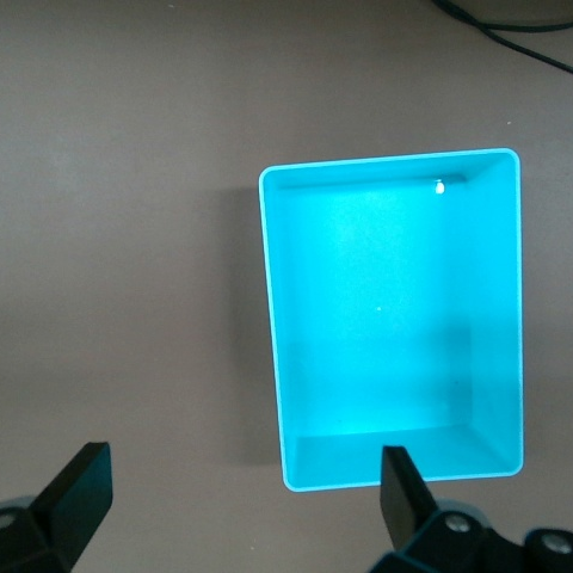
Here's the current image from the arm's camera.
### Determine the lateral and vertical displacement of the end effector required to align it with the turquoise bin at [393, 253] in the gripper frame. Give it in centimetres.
Right: 14.2 centimetres, then up: 5.7 centimetres.

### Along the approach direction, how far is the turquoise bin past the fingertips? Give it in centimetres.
36.9 centimetres.

